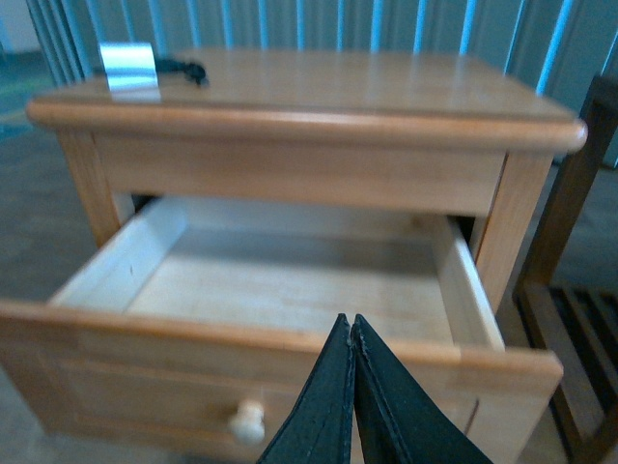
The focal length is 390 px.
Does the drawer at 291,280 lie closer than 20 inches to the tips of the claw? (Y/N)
Y
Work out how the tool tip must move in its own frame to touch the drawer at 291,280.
1.2 inches to the left; 7.6 inches down; 10.9 inches forward
